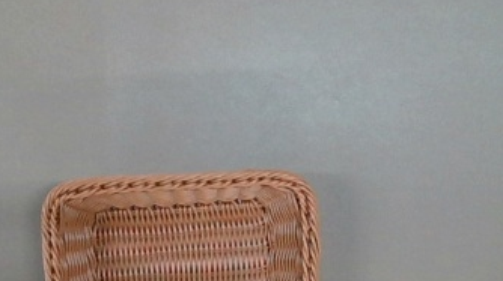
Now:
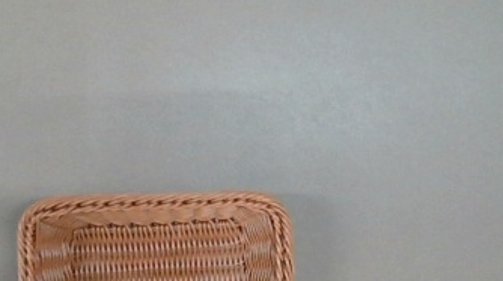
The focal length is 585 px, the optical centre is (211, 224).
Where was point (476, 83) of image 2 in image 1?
[500, 57]
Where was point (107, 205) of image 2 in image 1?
[131, 186]
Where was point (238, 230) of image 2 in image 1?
[262, 211]
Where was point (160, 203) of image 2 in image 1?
[184, 183]
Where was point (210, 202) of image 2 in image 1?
[234, 181]
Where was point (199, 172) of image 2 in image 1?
[221, 152]
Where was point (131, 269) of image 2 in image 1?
[154, 252]
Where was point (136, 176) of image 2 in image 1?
[157, 158]
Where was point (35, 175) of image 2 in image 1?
[56, 158]
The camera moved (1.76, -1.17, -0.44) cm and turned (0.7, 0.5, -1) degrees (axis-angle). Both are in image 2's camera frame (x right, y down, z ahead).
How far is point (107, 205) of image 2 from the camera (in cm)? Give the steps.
Same point in image 1: (131, 186)
Lens distortion: small
Corrected for the turn = (131, 186) rotated by (-0.7, -0.5, 1) degrees = (126, 192)
Shift in x = 126 - 107 = 19 px
Pixels from centre = 126 - 211 = -85 px
Depth = (focal length * move right - pixels from centre * move ahead) / shift = (585 * 1.76 - (-85) * (-0.44)) / 19 = (1029.6 - 37.4) / 19 = 992.2 / 19 = 52.2 cm
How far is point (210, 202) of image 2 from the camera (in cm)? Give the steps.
Same point in image 1: (234, 181)
Lens distortion: small
Corrected for the turn = (234, 181) rotated by (-0.7, -0.5, 1) degrees = (230, 189)
Shift in x = 230 - 210 = 20 px
Pixels from centre = 230 - 211 = 19 px
Depth = (focal length * move right - pixels from centre * move ahead) / shift = (585 * 1.76 - 19 * (-0.44)) / 20 = (1029.6 - (-8.36)) / 20 = 1037.96 / 20 = 51.9 cm
